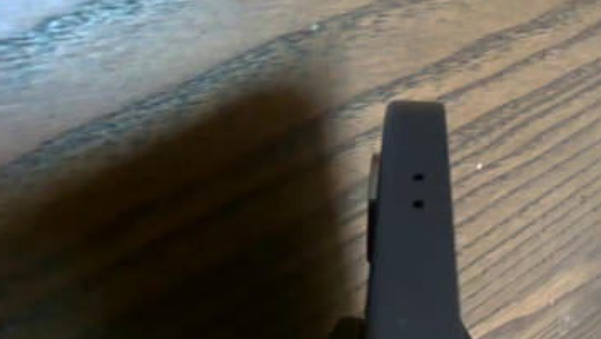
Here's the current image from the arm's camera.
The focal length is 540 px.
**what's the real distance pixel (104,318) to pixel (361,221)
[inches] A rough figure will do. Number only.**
2

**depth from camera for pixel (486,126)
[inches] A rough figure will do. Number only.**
5

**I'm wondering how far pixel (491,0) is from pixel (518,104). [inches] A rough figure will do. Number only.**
1

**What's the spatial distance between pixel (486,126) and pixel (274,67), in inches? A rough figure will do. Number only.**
2

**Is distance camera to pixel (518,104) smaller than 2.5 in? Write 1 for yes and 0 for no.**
0

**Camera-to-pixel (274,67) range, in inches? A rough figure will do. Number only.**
3

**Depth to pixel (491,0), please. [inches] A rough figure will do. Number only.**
4

